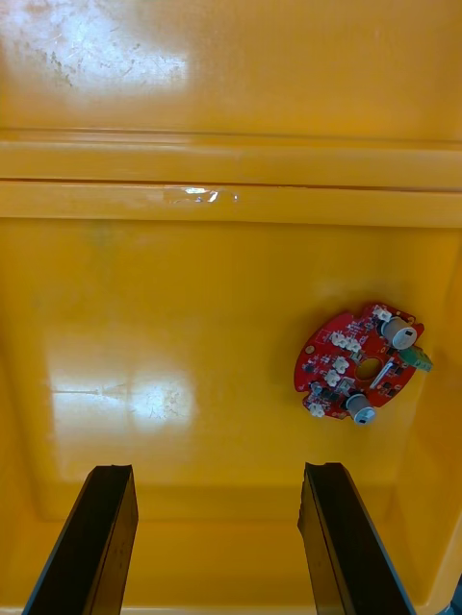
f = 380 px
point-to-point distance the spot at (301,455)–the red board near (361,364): 9.3 centimetres
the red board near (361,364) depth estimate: 26.1 centimetres
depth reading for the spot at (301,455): 29.8 centimetres
